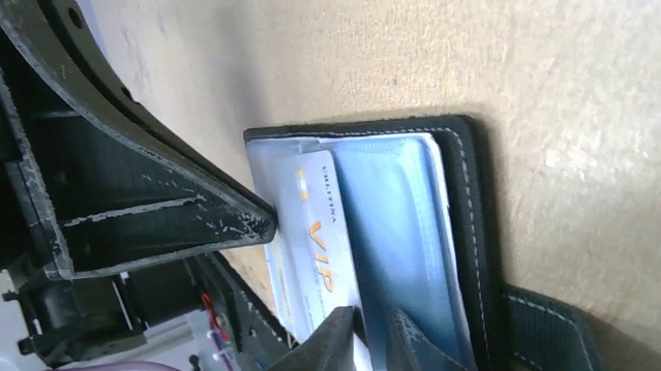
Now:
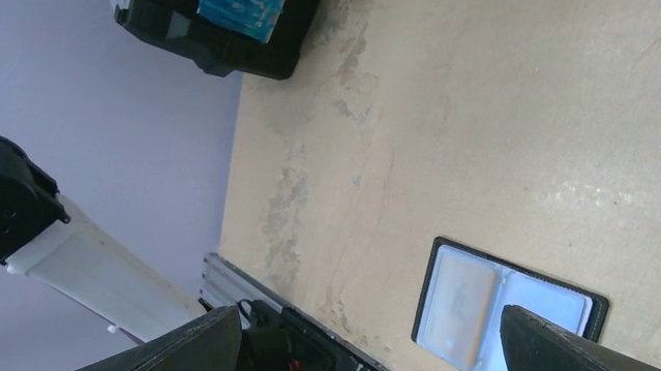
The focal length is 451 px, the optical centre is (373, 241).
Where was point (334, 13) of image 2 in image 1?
out of view
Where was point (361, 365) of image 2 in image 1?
[250, 302]
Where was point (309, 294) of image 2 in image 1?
hidden
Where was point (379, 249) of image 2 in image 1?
[210, 136]
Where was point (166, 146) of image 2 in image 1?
hidden
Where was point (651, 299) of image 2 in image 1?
[592, 228]
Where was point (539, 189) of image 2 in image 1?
out of view
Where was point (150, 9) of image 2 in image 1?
out of view
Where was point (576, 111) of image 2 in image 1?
out of view
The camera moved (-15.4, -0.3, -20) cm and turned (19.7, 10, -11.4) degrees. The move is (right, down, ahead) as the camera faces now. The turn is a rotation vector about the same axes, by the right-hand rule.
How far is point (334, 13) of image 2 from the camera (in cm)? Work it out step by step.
Same point in image 1: out of view, so can't triangulate
Depth by eye ≈ 54.8 cm
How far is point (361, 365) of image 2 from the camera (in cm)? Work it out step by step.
Same point in image 1: (250, 302)
Lens distortion: small
With the camera's turn undone = (250, 302) rotated by (-19.7, -10, 11.4) degrees = (112, 445)
Shift in x = 112 − 361 = -249 px
Pixels from centre = 112 − 373 = -261 px
Depth = (focal length × move right − pixels from centre × move ahead) / shift = (451 × (-15.4) − (-261) × (-20)) / (-249) = (-6945.4 − 5220) / (-249) = -12165.4 / (-249) = 48.9 cm
